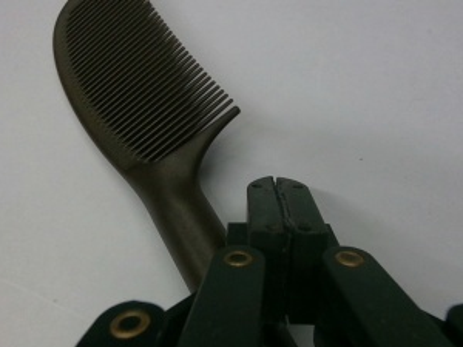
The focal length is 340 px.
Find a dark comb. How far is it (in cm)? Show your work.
Position in the image: (152, 107)
Opposite edges: (110, 158), (219, 87)
Apparent size = √((219 - 110)² + (158 - 87)²) = 130 px
Actual size ≈ 4.0 cm
Depth = focal length × actual size / apparent size = 340 × 4.0 / 130 = 10.5 cm
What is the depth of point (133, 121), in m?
0.10
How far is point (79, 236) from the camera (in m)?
0.12
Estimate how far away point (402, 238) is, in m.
0.11
